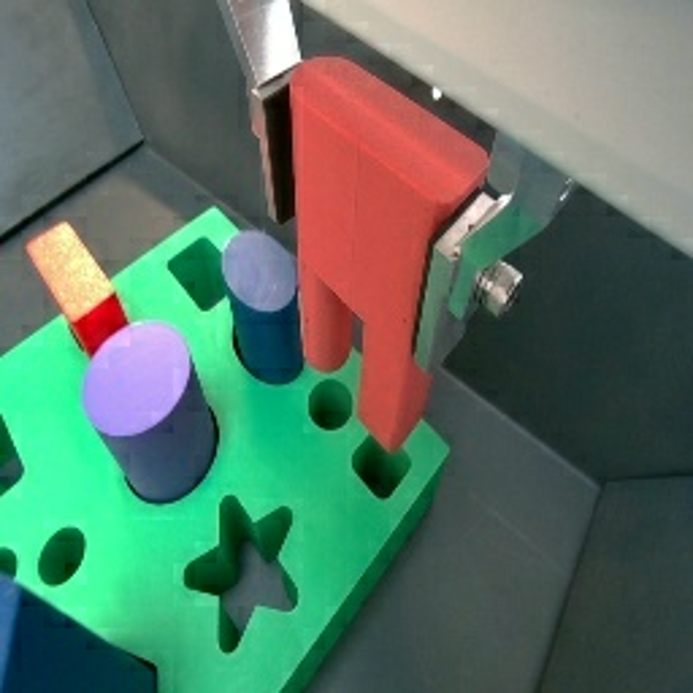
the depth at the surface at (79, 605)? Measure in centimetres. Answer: Estimated at 19.6 cm.
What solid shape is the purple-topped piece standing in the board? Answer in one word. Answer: Cylinder
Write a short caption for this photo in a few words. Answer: Gripper holding red two-pronged peg over green board
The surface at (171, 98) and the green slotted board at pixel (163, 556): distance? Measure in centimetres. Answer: Straight line: 32.9 cm.
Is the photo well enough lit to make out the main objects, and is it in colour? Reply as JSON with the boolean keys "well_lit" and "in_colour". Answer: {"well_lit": true, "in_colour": true}
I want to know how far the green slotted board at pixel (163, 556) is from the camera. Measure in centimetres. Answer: Approximately 20.7 cm.
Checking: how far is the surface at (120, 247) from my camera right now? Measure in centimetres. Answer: Maybe 38.4 cm.
